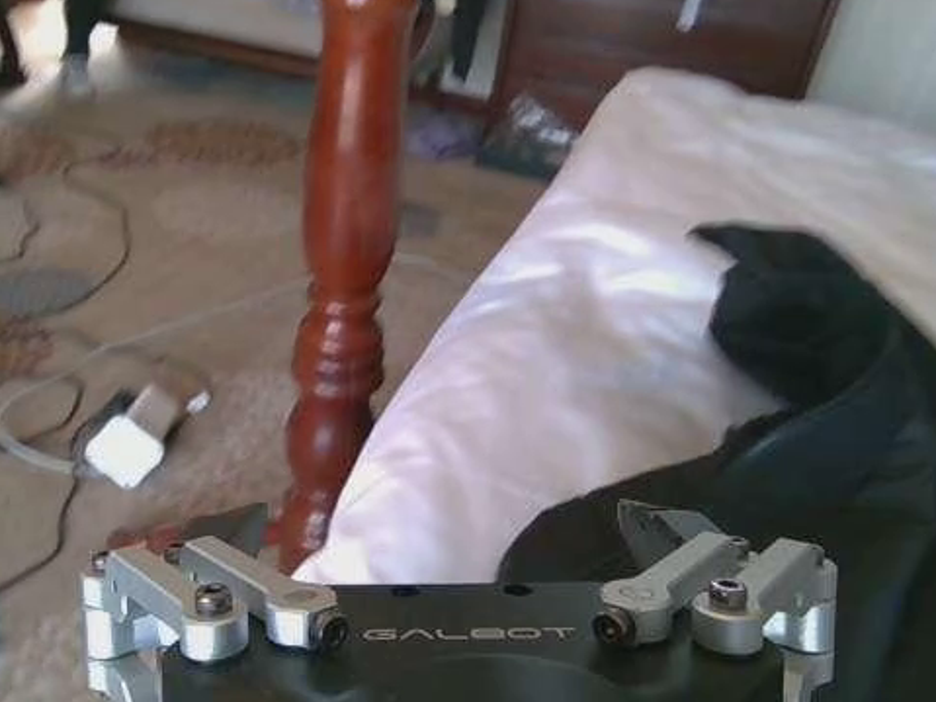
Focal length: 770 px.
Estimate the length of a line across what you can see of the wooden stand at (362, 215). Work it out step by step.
Real size: about 8.6 cm
Opposite edges: (306, 211), (396, 219)
Size in pixels = sqrt((396 - 306)^2 + (219 - 211)^2) = 90 px
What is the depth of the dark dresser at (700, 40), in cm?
281.0
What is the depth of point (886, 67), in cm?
309.0
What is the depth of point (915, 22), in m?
3.00
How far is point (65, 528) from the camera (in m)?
1.17
